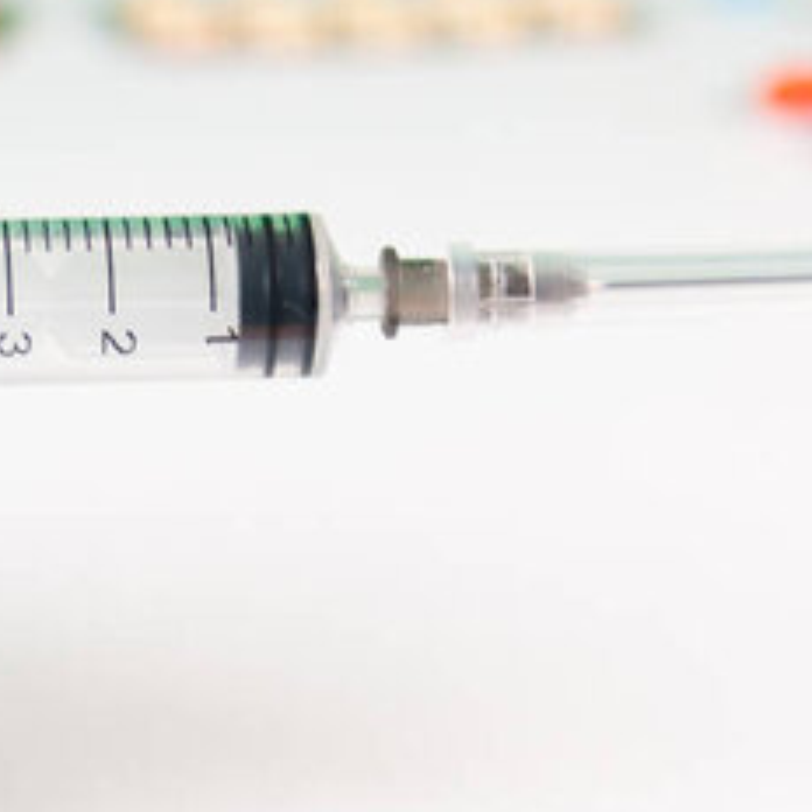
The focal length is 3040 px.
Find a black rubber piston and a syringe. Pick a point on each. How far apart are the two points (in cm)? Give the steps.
Black rubber piston: at (278, 295), depth ~ 24.2 cm
Syringe: at (57, 292), depth ~ 24.1 cm
Difference across the image ~ 1.8 cm
Depth difference = 24.2 - 24.1 = 0.1 cm
Straight-line distance = sqrt(difference across the image**2 + depth difference**2) = sqrt(1.8**2 + 0.1**2) = 1.8 cm
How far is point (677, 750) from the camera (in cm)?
26.8
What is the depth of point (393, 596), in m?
0.288
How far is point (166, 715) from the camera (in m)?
0.272
